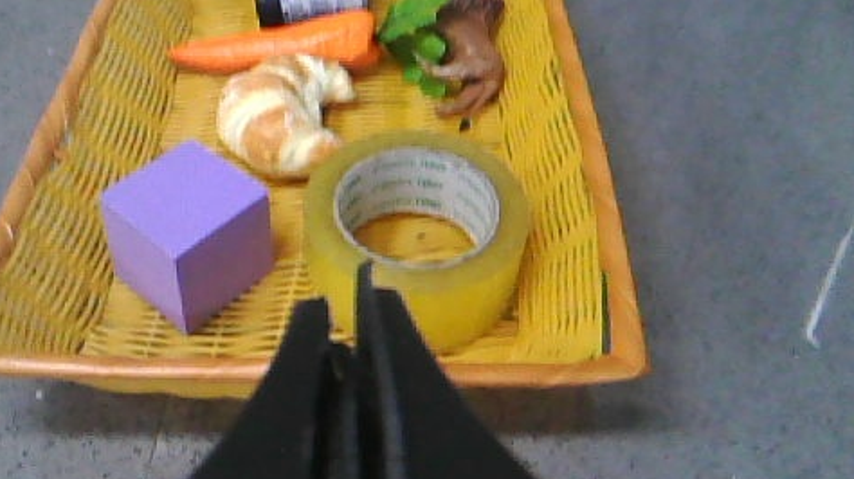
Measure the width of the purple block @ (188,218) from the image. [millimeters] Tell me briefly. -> To fit around the purple block @ (188,218), the fingers should spread 86mm.
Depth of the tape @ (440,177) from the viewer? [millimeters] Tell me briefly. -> Measured from the camera, the tape @ (440,177) is 469mm away.
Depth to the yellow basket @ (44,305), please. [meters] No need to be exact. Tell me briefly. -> The camera sees the yellow basket @ (44,305) at a depth of 0.42m.
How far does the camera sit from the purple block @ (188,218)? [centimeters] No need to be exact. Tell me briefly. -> From where the picture was taken, the purple block @ (188,218) is about 41cm away.
